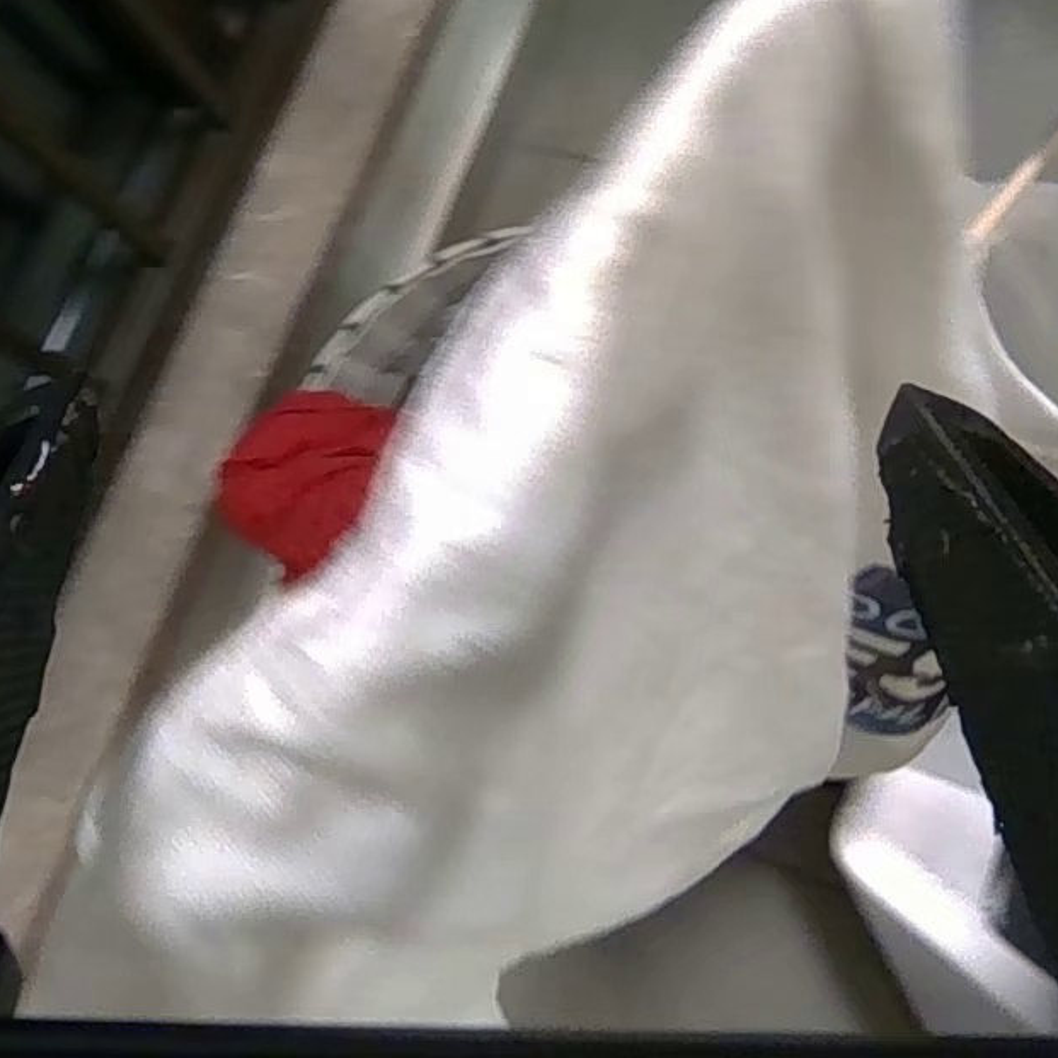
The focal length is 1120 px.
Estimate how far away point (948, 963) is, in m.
0.632
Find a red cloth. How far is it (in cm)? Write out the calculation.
Pixel: (297, 467)
Endpoints: (249, 542), (357, 402)
Size in the image = √((357 - 249)² + (542 - 402)²) = 177 px
Real size ≈ 12.6 cm
Depth = focal length × real size / size in the image = 1120 × 12.6 / 177 = 79.7 cm
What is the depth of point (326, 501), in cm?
76.3
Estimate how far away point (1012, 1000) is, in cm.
61.3
